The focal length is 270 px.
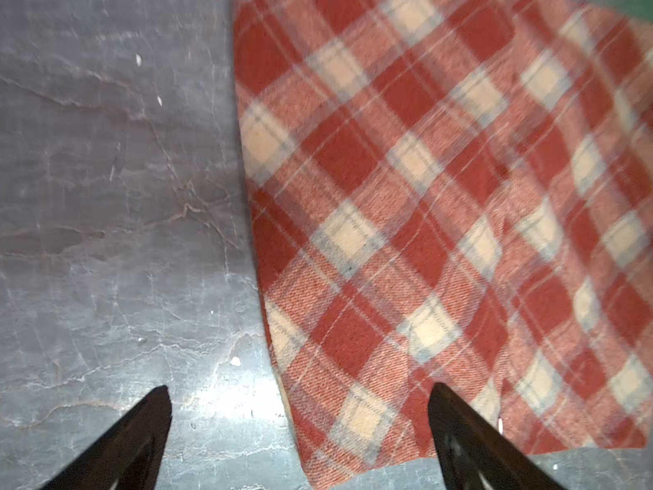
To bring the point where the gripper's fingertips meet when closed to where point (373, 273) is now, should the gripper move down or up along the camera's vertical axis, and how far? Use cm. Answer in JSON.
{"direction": "up", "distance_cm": 2.9}

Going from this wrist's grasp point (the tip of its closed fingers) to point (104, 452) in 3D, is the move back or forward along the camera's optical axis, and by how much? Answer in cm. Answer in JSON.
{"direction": "back", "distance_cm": 3.3}

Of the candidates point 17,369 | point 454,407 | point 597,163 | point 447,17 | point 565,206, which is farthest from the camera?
point 597,163

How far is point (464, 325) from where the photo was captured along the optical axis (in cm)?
23.7

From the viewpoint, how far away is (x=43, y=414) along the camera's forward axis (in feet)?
0.510

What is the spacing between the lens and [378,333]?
22.1 cm

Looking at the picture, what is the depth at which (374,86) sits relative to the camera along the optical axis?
23.6 centimetres

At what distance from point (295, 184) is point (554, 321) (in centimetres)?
26.7

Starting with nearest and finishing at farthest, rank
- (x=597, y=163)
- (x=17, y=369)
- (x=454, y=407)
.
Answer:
(x=454, y=407) → (x=17, y=369) → (x=597, y=163)

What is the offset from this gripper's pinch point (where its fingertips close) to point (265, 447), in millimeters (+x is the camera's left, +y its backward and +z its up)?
(36, -107, -90)

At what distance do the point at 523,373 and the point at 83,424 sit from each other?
0.346 m

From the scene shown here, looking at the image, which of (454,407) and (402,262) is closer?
(454,407)

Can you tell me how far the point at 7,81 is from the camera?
153 millimetres

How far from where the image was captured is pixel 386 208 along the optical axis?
0.735ft

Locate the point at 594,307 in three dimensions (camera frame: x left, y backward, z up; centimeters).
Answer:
(-26.3, -30.1, -5.7)

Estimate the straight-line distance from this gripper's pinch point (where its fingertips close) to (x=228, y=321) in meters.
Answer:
0.119

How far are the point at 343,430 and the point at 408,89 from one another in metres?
0.261

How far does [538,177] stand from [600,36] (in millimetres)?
188

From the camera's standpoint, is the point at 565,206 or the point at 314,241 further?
the point at 565,206

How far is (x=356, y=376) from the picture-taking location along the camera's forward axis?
0.708 ft

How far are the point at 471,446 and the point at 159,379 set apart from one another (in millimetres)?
187

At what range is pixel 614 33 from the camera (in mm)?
335

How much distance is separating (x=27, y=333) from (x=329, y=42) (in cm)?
28.9

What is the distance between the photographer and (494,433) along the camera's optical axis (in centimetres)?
7.5

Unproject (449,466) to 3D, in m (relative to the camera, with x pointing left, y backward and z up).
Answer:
(-0.036, -0.088, -0.062)

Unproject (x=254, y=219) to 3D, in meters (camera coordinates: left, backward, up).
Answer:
(0.053, -0.198, 0.017)

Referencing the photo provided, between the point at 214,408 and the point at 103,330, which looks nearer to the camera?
the point at 103,330
